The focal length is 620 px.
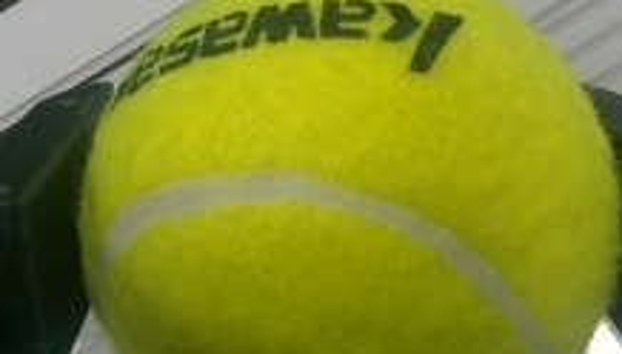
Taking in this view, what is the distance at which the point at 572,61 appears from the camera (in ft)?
0.572

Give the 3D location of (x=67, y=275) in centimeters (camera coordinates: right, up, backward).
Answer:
(-3.1, -1.3, -7.9)

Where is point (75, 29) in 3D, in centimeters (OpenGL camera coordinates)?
(-8.8, 5.5, -22.3)

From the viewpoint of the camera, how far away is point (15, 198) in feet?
0.226

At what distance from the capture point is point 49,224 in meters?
0.074

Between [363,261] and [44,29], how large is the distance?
20.9cm

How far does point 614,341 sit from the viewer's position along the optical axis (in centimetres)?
14.9

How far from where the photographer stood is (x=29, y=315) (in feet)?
0.239

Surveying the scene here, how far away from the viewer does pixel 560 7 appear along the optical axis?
0.593 feet

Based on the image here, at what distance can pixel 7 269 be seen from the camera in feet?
0.232

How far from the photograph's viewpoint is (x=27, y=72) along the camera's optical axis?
8.69 inches

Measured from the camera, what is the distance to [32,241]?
70mm

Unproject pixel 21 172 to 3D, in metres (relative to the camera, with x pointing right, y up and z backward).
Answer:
(-0.035, 0.001, -0.073)
